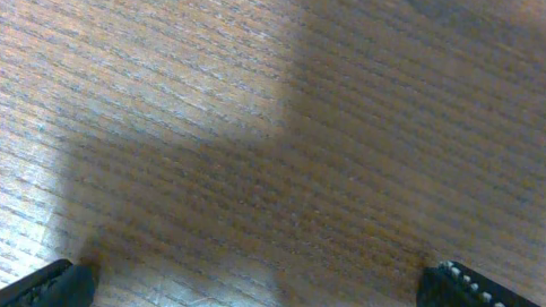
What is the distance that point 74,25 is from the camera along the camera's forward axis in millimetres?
91

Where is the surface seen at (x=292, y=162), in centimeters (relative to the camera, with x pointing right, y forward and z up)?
(0.5, 9.8, -0.2)

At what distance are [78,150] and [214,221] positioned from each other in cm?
4.0

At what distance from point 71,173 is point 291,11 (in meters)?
0.071

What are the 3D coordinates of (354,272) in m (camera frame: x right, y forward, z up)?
(0.022, 0.101, -0.032)

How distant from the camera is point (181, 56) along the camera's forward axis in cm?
9.4

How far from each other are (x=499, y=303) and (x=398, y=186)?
3.5 centimetres

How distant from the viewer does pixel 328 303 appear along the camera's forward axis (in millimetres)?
101

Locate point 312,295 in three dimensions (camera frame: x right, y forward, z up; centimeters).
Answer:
(1.1, 10.0, -3.8)

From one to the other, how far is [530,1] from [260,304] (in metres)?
0.109

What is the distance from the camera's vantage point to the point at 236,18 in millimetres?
95

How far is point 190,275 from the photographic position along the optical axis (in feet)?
0.320

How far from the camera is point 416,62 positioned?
0.324 ft

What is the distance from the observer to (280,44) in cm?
9.6

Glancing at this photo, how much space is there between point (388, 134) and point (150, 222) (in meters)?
0.067

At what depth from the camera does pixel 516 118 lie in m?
0.101

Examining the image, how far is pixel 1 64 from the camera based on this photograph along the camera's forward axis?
9.1 cm
